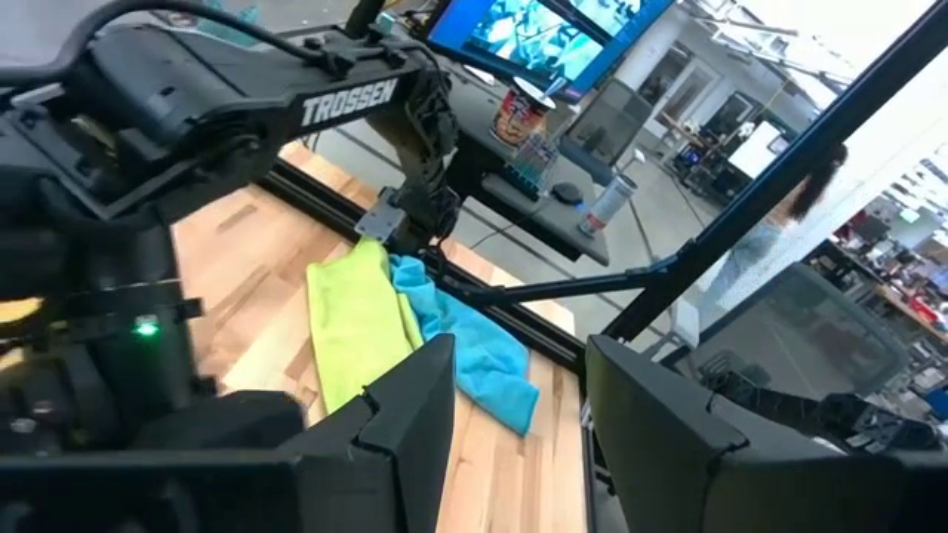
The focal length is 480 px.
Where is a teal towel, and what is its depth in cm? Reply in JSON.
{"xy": [492, 357], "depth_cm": 69.5}
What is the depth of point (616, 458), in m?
0.088
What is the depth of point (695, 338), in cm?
149.9
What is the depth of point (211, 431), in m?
0.187
